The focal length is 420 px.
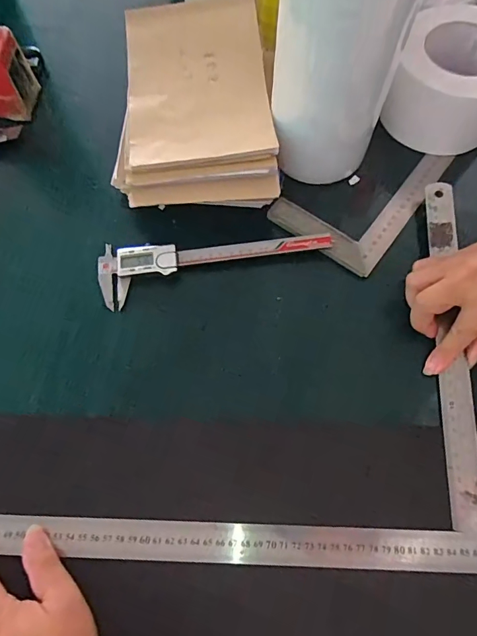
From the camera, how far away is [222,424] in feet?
1.234

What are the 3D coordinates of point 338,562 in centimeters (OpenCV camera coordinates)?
(7.8, 19.0, 32.7)

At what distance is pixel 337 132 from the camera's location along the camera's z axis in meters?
0.433

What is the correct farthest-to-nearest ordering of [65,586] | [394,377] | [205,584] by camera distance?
1. [394,377]
2. [205,584]
3. [65,586]

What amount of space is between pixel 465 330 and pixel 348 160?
220 mm

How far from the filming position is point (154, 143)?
0.418 m

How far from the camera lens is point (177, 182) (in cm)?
41.2

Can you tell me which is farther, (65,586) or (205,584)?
(205,584)

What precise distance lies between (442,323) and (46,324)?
0.380 m

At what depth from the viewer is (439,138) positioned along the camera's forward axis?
1.539ft

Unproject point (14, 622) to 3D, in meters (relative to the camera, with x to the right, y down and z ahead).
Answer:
(-0.152, 0.207, 0.287)

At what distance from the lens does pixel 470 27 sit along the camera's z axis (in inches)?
17.50

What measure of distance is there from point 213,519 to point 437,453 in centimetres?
19.7

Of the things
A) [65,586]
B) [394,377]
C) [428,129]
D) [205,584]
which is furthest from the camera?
[428,129]

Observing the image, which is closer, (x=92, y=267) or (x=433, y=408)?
(x=433, y=408)

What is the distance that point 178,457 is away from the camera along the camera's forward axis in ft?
1.182

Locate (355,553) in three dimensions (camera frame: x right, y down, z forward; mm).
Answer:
(91, 183, 329)

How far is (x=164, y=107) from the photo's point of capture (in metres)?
0.439

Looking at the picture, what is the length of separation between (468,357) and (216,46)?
41.0 cm

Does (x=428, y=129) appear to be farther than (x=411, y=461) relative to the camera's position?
Yes

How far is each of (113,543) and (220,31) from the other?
0.510m

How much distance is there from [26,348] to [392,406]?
346 mm

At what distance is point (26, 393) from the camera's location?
0.380 metres
